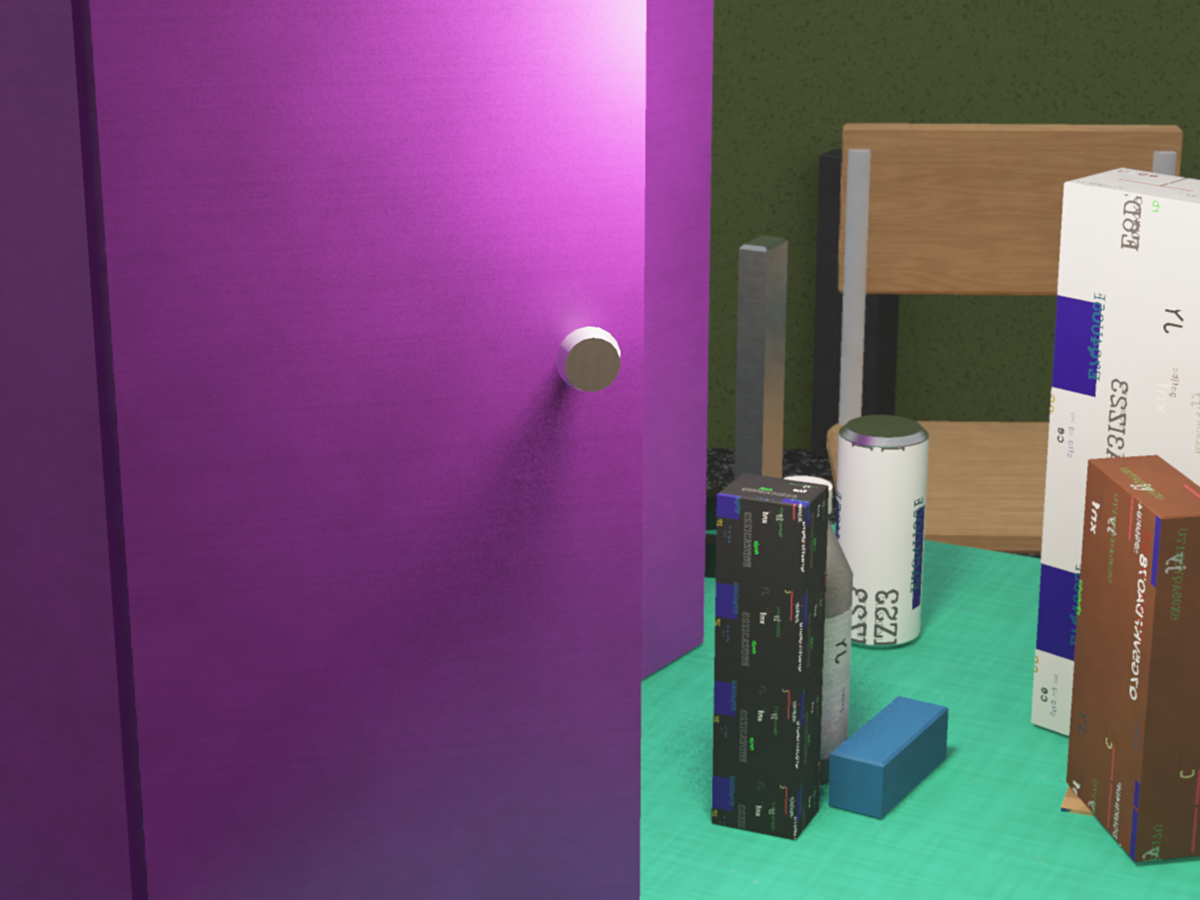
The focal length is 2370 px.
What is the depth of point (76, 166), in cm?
96.0
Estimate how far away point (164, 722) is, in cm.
103.0
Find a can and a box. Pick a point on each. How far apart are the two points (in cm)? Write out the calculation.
Can: pixel (883, 525), depth ≈ 139.3 cm
Box: pixel (769, 654), depth ≈ 116.4 cm
Difference in the image plane ≈ 10.1 cm
Depth difference = 139.3 - 116.4 = 22.9 cm
Straight-line distance = √(difference in the image plane² + depth difference²) = √(10.1² + 22.9²) = 25.0 cm
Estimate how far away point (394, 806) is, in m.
1.067
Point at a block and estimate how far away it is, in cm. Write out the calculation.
Location: (888, 757)
Opposite edges: (861, 727), (915, 785)
Apparent size = √((915 - 861)² + (785 - 727)²) = 79 px
Physical size ≈ 4.2 cm
Distance = focal length · physical size / apparent size = 2370 · 4.2 / 79 = 126.0 cm
